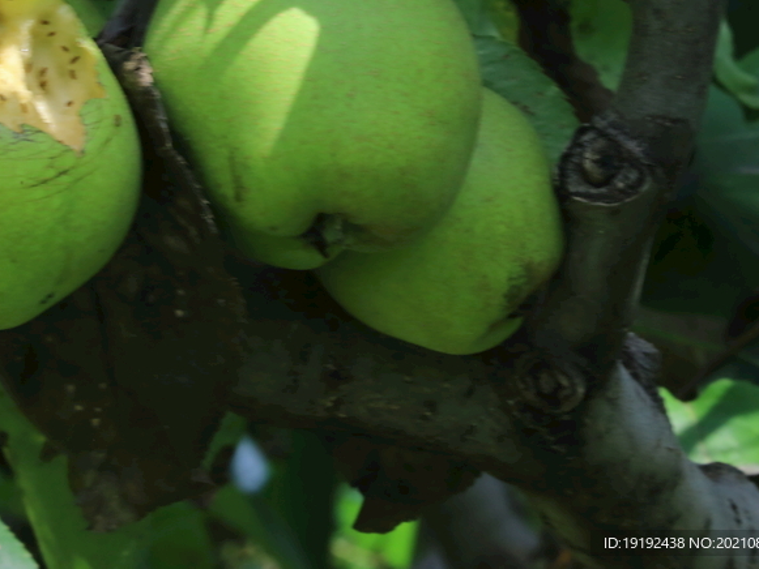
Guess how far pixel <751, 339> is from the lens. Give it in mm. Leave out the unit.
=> 587
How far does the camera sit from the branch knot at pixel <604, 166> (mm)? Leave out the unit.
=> 405
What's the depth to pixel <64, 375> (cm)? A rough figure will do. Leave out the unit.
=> 42
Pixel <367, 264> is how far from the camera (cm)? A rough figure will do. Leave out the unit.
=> 41
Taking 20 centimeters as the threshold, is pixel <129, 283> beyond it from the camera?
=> yes
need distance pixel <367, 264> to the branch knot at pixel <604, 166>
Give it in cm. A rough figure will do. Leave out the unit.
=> 6
